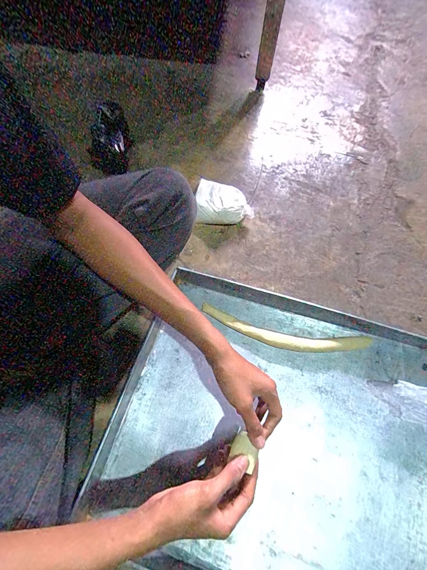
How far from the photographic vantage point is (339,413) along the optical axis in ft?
1.479

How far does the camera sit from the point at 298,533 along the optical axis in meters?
0.388

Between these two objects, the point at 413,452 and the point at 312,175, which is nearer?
the point at 413,452

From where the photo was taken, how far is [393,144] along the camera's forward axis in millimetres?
680

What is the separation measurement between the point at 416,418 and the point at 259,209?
0.477 m

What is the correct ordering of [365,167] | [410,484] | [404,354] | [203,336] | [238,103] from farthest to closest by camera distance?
[238,103] > [365,167] > [404,354] > [410,484] > [203,336]

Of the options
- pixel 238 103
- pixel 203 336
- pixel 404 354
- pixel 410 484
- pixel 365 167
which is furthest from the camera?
pixel 238 103

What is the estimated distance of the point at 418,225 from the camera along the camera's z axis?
1.942ft

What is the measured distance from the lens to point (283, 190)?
0.643 meters

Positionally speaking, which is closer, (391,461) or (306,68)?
(391,461)

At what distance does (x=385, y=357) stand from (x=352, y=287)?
141 millimetres

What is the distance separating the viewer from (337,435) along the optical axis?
439mm

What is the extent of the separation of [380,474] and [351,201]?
20.89 inches

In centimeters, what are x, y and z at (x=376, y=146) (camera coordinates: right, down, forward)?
(41.5, -35.3, 68.8)

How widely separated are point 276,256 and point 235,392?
32.1 centimetres

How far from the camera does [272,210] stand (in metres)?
0.614

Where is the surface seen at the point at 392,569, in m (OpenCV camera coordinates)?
(0.244, 0.386, 0.368)

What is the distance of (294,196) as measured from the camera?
0.634m

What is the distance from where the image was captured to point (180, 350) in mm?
492

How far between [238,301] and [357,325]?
22.5 centimetres

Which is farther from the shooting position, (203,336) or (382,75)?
(382,75)

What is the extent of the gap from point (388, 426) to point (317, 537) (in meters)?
0.196

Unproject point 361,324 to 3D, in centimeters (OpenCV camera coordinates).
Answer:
(27.4, 7.2, 49.9)
